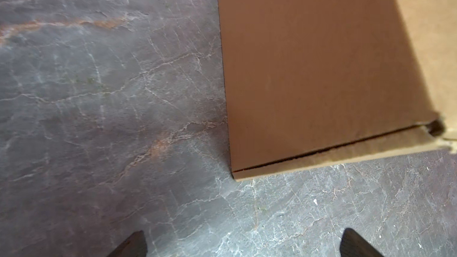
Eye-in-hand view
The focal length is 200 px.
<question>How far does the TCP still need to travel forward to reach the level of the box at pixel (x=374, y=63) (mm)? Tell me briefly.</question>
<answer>About 21 millimetres, forward only.</answer>
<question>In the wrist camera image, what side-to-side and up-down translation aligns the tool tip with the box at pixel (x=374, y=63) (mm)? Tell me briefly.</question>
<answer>Translate 54 millimetres to the right and 72 millimetres up.</answer>
